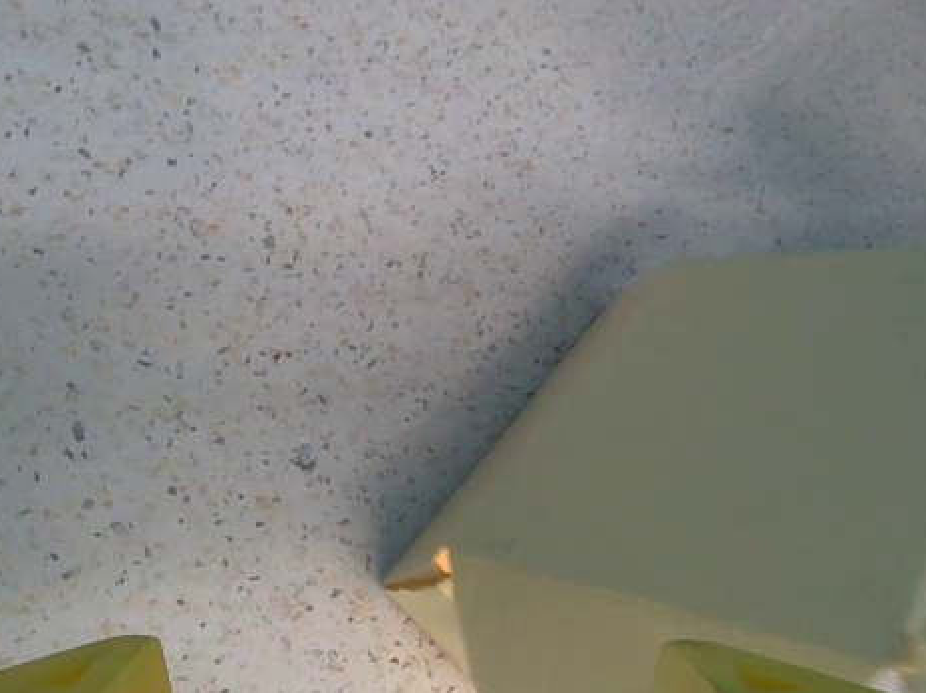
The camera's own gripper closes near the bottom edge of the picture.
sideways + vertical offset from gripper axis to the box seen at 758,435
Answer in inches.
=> right 3.3in, down 0.8in
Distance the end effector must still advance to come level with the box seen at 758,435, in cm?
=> 9.6cm
